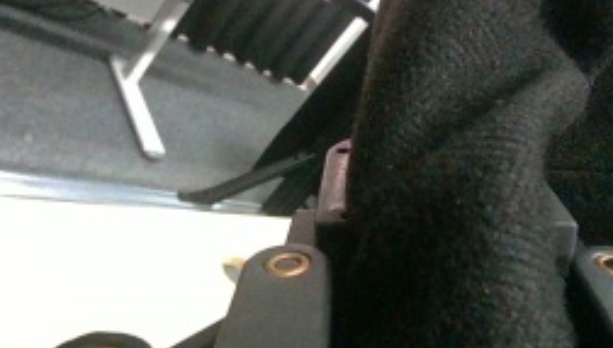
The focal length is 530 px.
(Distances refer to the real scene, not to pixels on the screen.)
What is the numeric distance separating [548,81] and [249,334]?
59 millimetres

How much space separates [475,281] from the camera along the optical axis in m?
0.07

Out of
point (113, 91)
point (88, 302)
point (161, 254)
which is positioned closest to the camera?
point (88, 302)

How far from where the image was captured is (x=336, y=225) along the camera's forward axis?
0.09 meters

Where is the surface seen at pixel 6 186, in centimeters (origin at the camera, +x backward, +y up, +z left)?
(-126.0, -2.6, 66.4)

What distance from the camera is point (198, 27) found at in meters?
2.27

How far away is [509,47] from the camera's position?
80 mm

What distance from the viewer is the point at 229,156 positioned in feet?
6.43

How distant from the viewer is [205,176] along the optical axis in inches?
69.74

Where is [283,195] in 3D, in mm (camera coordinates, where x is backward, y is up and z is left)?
(-1723, -70, 68)

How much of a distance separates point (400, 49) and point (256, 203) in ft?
5.75

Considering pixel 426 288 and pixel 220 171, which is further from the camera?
pixel 220 171

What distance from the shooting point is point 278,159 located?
1.65 metres

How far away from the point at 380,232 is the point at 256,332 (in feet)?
0.07

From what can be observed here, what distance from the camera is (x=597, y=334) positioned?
2.46 inches

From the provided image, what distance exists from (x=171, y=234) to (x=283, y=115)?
200.6 cm

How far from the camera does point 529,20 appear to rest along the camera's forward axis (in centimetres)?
8.1

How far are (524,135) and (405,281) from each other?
27mm

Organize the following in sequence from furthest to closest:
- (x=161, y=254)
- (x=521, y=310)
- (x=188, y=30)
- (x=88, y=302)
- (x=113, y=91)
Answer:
(x=188, y=30) → (x=113, y=91) → (x=161, y=254) → (x=88, y=302) → (x=521, y=310)

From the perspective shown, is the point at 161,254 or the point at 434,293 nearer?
the point at 434,293

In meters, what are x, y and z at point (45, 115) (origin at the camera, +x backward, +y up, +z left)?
(-1.517, 0.160, 0.702)

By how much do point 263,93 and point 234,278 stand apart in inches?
82.26
